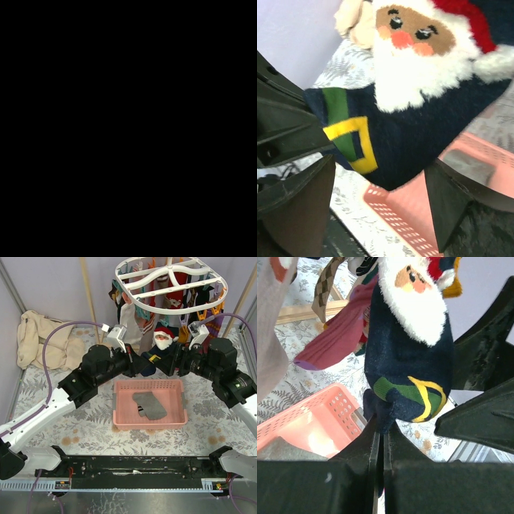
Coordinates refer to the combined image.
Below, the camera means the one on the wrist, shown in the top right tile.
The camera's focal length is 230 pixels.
Q: Where does the Santa sock seen at (419, 123) sit laterally compared with the fingertips, in meters?
A: Estimate: 0.020 m right.
Q: Estimate depth: the Santa sock seen at (419, 123). Report lengths in meters.
A: Roughly 0.116 m from the viewpoint.
